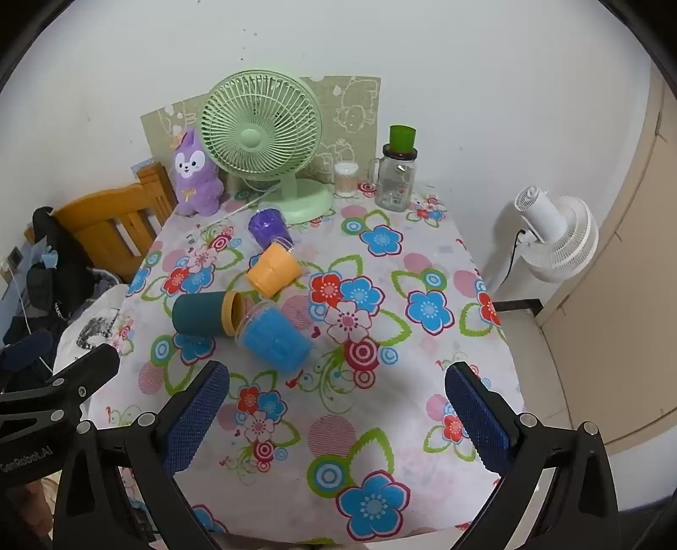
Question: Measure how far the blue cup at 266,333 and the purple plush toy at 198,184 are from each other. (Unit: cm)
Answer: 44.1

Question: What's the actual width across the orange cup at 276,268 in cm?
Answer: 7.7

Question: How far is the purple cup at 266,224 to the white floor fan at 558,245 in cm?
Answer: 75.1

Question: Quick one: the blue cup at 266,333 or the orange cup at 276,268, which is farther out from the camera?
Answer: orange cup

